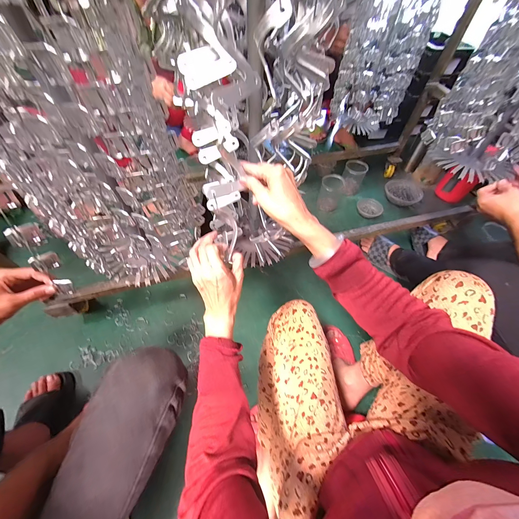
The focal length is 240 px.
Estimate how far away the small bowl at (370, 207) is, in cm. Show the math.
Opposite edges: (356, 208), (383, 208)
Real size: about 12.6 cm
Size in pixels = 383 - 356 = 27 px
Depth = focal length * real size / size in pixels = 240 * 12.6 / 27 = 112.0 cm
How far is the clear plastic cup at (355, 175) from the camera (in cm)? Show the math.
Opposite edges: (362, 161), (346, 194)
Real size: about 18.1 cm
Size in pixels = sqrt((362 - 346)^2 + (194 - 161)^2) = 37 px
Depth = focal length * real size / size in pixels = 240 * 18.1 / 37 = 117.4 cm
